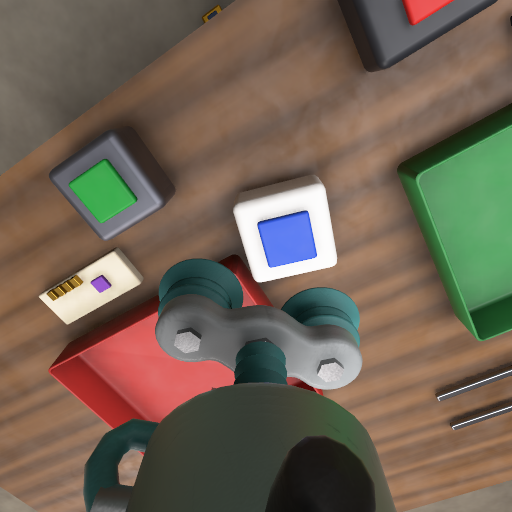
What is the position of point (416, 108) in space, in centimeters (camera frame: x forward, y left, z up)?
(32.0, -15.4, 14.2)

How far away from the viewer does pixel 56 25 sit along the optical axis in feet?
3.105

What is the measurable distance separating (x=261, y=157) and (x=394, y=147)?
0.440 feet

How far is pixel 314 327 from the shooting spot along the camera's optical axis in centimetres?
11.4

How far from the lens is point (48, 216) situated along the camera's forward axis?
37.0 cm

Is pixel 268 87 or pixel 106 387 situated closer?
pixel 268 87

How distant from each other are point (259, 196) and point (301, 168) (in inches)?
2.48

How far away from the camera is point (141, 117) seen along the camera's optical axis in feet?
1.068

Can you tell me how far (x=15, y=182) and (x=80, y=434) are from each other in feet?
1.313

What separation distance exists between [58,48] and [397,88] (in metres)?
1.066

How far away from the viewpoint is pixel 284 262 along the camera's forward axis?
32.7cm

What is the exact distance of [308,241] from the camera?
0.317 meters

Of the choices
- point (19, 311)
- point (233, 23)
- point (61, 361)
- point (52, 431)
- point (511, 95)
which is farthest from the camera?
point (52, 431)

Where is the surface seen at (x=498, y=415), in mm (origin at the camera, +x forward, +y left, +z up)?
(481, -350, -230)

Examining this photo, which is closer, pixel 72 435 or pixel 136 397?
pixel 136 397

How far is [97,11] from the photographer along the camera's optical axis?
0.931 meters

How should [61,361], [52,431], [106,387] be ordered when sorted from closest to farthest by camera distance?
1. [61,361]
2. [106,387]
3. [52,431]

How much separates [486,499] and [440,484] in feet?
6.369

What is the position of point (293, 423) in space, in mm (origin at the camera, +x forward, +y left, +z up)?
(57, -6, -29)

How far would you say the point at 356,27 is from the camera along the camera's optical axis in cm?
26.8

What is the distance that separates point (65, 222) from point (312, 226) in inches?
10.76

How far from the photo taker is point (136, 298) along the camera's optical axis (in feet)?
1.364

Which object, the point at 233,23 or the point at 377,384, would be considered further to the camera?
the point at 377,384
